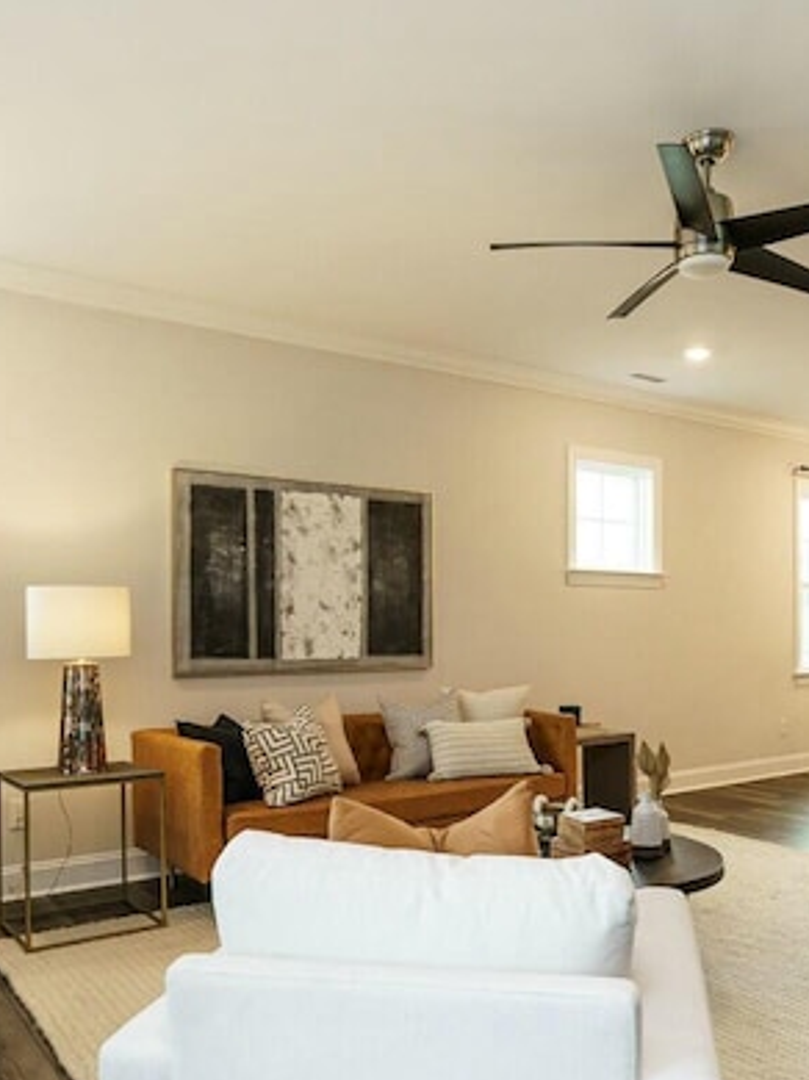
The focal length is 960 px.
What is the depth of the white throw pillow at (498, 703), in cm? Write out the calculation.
Endpoints: (458, 703), (529, 696)
Actual span ≈ 37.3 cm
Apparent span = √((529 - 458)² + (703 - 696)²) = 71 px
Distance from the camera = focal length × actual span / apparent span = 960 × 37.3 / 71 = 504.3 cm
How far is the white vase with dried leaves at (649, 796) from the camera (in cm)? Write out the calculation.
Endpoints: (649, 742), (649, 853)
Actual span ≈ 39.6 cm
Apparent span = 853 - 742 = 111 px
Distance from the camera = focal length × actual span / apparent span = 960 × 39.6 / 111 = 342.5 cm
